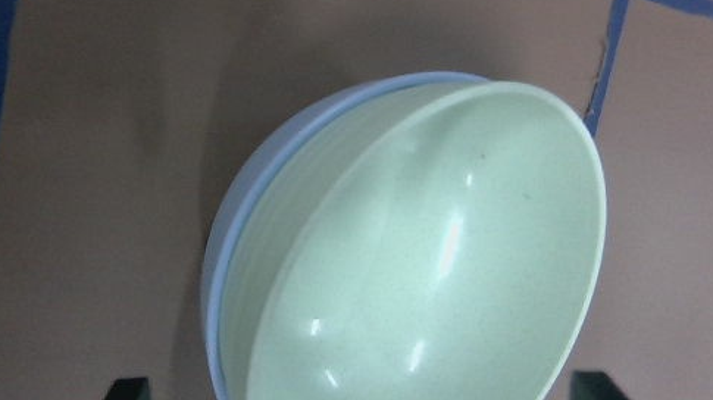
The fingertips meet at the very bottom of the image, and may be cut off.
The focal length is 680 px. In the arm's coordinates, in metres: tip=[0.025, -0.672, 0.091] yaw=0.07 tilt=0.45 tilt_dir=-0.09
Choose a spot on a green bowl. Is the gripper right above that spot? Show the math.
Green bowl: pixel (413, 268)
Spot straight below the gripper: (228, 267)
Error right in the picture ≈ 0.070 m
Error up in the picture ≈ -0.008 m
Picture right, in the arm's axes = (cos(yaw), sin(yaw)) = (cos(0.07), sin(0.07)) = (0.998, 0.070)
Picture up, in the arm's axes = (-sin(yaw), cos(yaw)) = (-0.070, 0.998)
Move = error right * picture right + error up * picture up = 0.070 * (0.998, 0.070) + (-0.008) * (-0.070, 0.998) = (0.070, -0.003) m
Goal = tip + move = (0.025, -0.672) + (0.070, -0.003) = (0.095, -0.675) m
Distance to move = sqrt(0.070^2 + (-0.003)^2) = 0.070 m
Lined up (within 0.02 m)? 0.070 >= 0.02, so no
